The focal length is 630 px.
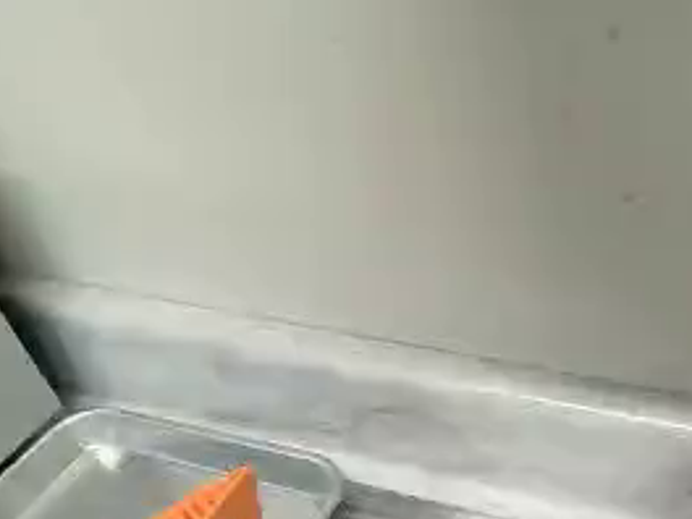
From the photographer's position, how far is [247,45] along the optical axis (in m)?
0.360

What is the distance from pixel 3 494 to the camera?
0.478m

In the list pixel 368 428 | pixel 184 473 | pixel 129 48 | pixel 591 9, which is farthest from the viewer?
pixel 184 473

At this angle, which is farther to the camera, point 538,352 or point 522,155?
point 538,352

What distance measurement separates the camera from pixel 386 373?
41.9 centimetres

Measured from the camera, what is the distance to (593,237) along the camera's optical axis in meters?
0.319

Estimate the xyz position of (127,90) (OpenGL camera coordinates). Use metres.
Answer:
(-0.118, 0.093, -0.412)

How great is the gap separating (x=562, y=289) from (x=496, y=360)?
7.5 centimetres

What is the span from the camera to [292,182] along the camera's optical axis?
39.3cm

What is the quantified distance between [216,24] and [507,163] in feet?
0.538

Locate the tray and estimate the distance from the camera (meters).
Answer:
(108, 491), 0.489 meters

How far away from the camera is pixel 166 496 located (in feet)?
1.551

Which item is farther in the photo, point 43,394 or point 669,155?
point 43,394

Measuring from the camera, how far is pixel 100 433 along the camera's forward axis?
52.5 cm

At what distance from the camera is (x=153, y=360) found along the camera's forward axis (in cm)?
51.1

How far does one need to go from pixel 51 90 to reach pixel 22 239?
0.481 feet

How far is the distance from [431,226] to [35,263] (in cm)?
33.5

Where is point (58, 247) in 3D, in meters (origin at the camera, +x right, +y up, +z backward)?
(-0.202, 0.004, -0.526)
